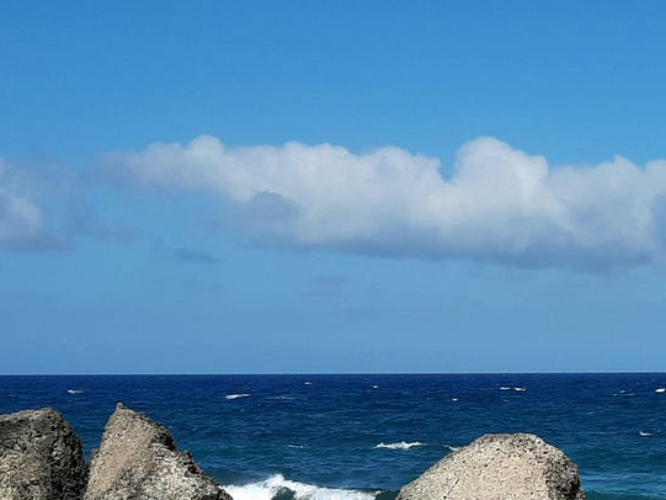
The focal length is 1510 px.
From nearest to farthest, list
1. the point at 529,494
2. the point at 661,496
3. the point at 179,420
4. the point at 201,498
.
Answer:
the point at 529,494 → the point at 201,498 → the point at 661,496 → the point at 179,420

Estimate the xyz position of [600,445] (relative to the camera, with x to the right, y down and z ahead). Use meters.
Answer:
(7.59, 5.57, 42.47)

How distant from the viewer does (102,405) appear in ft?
269

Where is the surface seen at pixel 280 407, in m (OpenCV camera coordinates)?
(-2.48, 7.52, 73.10)

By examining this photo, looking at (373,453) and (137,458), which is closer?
(137,458)

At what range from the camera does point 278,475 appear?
33289 mm

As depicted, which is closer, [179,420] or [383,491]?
[383,491]

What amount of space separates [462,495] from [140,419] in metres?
3.42

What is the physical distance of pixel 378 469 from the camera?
35124mm

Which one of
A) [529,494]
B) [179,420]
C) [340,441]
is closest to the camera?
[529,494]

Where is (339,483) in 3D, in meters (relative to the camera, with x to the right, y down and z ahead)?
(0.14, 4.91, 32.00)

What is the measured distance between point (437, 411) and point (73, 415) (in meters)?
16.3

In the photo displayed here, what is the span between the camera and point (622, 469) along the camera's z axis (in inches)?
1363

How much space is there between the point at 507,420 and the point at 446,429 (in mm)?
8365

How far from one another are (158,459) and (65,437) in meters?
1.97

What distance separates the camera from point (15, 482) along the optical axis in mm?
12529

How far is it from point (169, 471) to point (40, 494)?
6.41 feet

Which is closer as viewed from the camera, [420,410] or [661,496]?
[661,496]

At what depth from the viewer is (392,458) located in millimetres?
38374

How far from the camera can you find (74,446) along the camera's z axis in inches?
507

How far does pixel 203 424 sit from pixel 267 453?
16123 millimetres

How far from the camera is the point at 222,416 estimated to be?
6233 cm

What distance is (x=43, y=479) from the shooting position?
41.2ft
